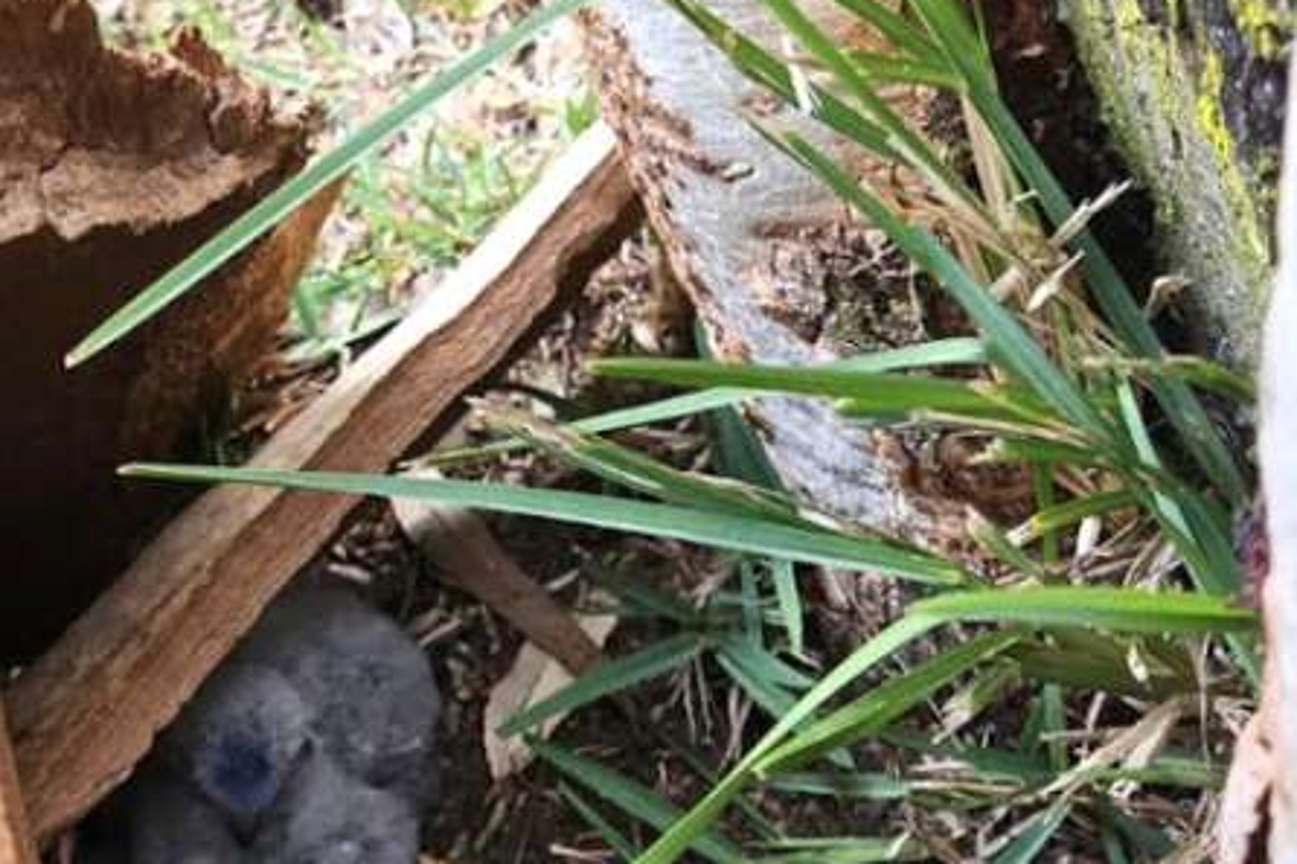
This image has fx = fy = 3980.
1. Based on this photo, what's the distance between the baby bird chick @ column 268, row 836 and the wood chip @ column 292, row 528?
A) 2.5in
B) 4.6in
A
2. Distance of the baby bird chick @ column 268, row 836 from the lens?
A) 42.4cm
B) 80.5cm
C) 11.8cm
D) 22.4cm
B
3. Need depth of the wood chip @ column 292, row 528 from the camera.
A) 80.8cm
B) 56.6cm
A
